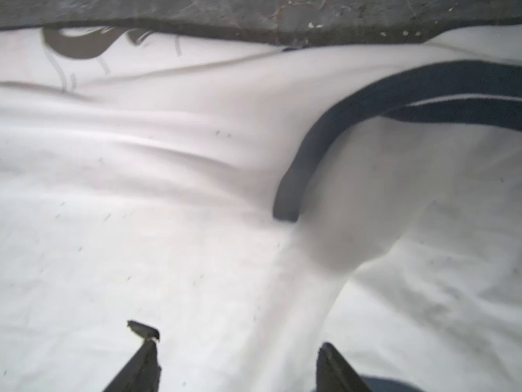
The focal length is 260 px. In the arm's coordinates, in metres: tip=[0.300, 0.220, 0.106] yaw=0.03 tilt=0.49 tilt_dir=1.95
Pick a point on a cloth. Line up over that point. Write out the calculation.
Cloth: pixel (88, 158)
Where the gripper would land: (262, 277)
Offset right in the picture ≈ -0.137 m
Offset up in the picture ≈ 0.083 m
Picture right, in the arm's axes = (cos(yaw), sin(yaw)) = (cos(0.03), sin(0.03)) = (1.000, 0.030)
Picture up, in the arm's axes = (-sin(yaw), cos(yaw)) = (-0.030, 1.000)
Move = offset right · picture right + offset up · picture up = -0.137 · (1.000, 0.030) + 0.083 · (-0.030, 1.000) = (-0.139, 0.079) m
New position = tip + move = (0.300, 0.220) + (-0.139, 0.079) = (0.161, 0.299) m
Length of the move = √((-0.139)² + 0.079²) = 0.160 m
Lined up to begin with (within 0.02 m)? 0.160 ≥ 0.02, so no
